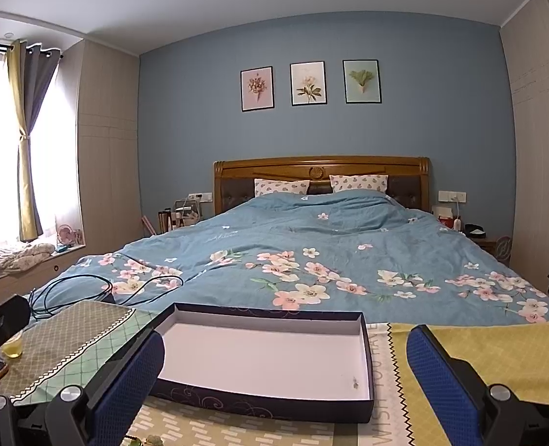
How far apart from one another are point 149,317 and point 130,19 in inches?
103.10

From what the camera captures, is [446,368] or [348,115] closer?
[446,368]

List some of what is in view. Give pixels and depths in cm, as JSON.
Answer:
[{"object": "bed", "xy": [331, 252], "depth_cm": 107.5}, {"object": "patterned cloth", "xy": [234, 442], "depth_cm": 21.3}]

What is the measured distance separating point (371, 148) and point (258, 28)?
1529 millimetres

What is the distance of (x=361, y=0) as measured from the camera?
6.274 ft

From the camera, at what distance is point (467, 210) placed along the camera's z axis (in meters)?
2.13

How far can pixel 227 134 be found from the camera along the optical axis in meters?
2.60

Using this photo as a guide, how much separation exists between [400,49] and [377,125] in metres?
0.74

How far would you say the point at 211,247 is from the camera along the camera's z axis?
1.18 meters

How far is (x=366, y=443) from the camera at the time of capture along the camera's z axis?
20.1cm

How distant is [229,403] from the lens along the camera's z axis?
24.9 centimetres

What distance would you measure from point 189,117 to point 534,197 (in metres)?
3.08

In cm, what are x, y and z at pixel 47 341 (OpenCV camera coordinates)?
(-37.3, 18.1, 35.3)

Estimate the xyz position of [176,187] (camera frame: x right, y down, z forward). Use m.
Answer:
(-0.958, -0.353, 2.820)

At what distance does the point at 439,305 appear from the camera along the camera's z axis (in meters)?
0.62

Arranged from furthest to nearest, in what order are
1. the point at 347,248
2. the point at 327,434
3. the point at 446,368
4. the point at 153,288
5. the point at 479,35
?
the point at 479,35, the point at 347,248, the point at 153,288, the point at 327,434, the point at 446,368

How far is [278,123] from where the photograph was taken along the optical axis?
2.46 meters

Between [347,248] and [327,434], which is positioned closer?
[327,434]
